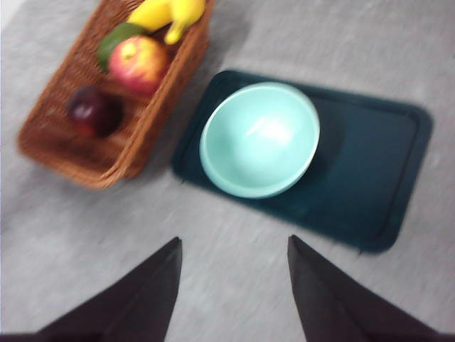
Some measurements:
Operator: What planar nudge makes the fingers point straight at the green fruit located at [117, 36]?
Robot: left 6.1 inches, then up 3.2 inches
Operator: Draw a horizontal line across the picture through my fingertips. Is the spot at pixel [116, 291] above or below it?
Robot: below
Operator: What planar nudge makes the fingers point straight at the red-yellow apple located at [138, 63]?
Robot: left 4.5 inches, then up 2.0 inches
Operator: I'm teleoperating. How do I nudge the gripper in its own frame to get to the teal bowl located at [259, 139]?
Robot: right 1.2 inches, then down 1.2 inches, then forward 10.1 inches
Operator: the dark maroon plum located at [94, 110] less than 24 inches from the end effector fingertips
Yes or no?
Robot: yes
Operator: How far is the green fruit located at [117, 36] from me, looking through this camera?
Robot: around 17.0 inches
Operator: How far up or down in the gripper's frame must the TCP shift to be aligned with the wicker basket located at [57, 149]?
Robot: down 2.5 inches
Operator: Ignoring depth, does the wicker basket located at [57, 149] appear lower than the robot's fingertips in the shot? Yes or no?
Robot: no
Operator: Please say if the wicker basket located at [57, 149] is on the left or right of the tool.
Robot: left
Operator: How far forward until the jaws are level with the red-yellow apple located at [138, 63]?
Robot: around 12.1 inches
